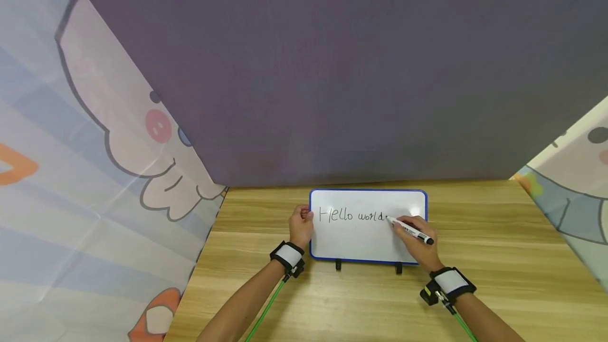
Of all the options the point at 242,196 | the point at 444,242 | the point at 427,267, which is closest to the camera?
the point at 427,267

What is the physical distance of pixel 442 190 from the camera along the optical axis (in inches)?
27.33

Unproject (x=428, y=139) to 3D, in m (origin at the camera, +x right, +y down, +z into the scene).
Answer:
(0.343, -0.098, 0.598)

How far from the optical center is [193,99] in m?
0.51

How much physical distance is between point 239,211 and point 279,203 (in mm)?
140

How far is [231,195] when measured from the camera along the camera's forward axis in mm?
783

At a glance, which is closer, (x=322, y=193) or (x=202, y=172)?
(x=322, y=193)

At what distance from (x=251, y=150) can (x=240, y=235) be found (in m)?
0.29

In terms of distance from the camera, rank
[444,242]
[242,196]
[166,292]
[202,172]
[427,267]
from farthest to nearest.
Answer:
[242,196] → [202,172] → [444,242] → [166,292] → [427,267]

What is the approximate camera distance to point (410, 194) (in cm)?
55.0

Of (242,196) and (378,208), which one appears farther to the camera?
(242,196)

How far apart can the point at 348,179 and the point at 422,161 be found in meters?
0.23

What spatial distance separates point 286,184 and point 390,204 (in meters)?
0.35

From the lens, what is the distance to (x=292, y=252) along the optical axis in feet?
1.50

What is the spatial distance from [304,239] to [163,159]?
0.39m

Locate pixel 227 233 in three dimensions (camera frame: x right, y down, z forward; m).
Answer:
(-0.245, 0.218, 0.672)

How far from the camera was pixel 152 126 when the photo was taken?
478mm

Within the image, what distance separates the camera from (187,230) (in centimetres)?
59.6

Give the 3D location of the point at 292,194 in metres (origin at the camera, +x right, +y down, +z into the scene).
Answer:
(-0.050, 0.095, 0.773)

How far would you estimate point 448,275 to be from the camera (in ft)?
1.35

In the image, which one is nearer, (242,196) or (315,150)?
(315,150)

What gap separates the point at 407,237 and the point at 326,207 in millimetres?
207

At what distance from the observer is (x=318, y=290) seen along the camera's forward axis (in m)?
0.55
